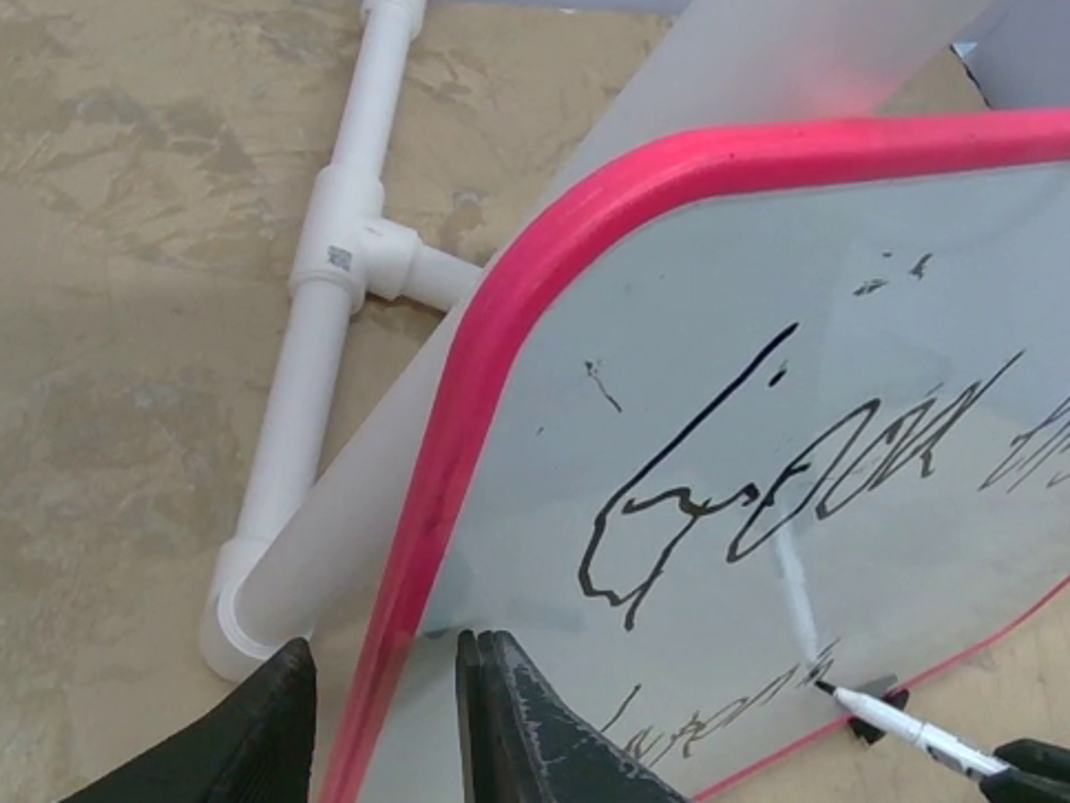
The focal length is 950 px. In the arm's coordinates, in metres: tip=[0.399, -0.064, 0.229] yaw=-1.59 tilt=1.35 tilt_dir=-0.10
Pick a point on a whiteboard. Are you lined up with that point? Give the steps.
Whiteboard: pixel (856, 352)
Going straight down, the gripper lands at: (401, 648)
Error right in the image ≈ 0.057 m
Error up in the image ≈ 0.040 m
Image right, in the arm's axes = (cos(yaw), sin(yaw)) = (cos(-1.59), sin(-1.59)) = (-0.019, -1.000)
Image up, in the arm's axes = (-sin(yaw), cos(yaw)) = (1.000, -0.019)
Move = error right × image right + error up × image up = 0.057 × (-0.019, -1.000) + 0.040 × (1.000, -0.019) = (0.039, -0.058) m
Goal = tip + move = (0.399, -0.064) + (0.039, -0.058) = (0.438, -0.122) m
Distance to move = √(0.039² + (-0.058)²) = 0.070 m
Lined up (within 0.02 m)? 0.070 ≥ 0.02, so no
